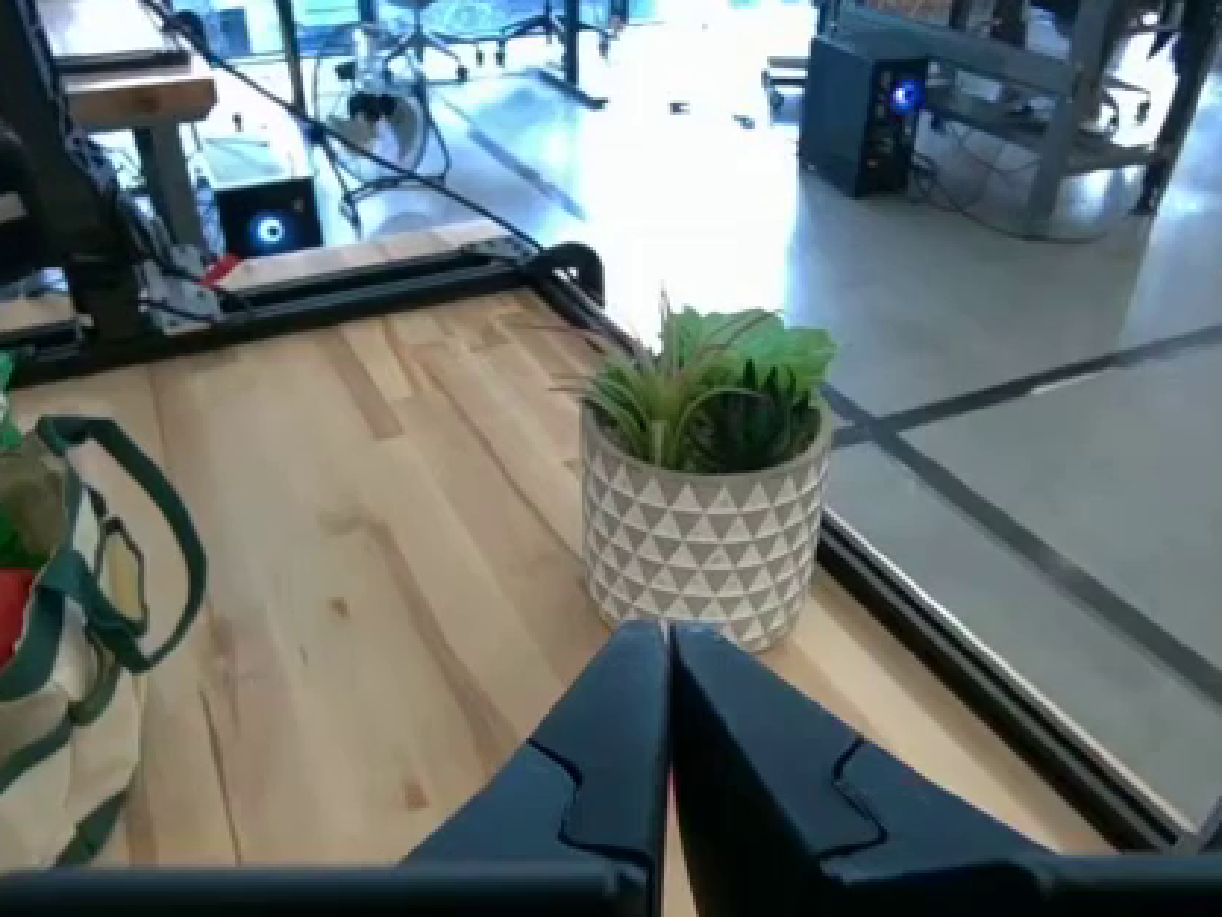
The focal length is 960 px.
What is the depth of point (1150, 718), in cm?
159.0
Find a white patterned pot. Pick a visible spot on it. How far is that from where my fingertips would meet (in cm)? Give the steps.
Where the fingertips would meet: pixel (683, 667), depth ~ 10.9 cm
White patterned pot: pixel (697, 539), depth ~ 46.6 cm
Forward = object depth - fingertip depth = 46.6 - 10.9 = 35.7 cm
Right of the fingertips ~ 4.1 cm
Down from the fingertips ~ -0.2 cm
Distance = sqrt(forward**2 + right**2 + down**2) = sqrt(35.7**2 + 4.1**2 + (-0.2)**2) = 35.9 cm
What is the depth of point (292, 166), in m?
2.319
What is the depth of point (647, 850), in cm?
6.1
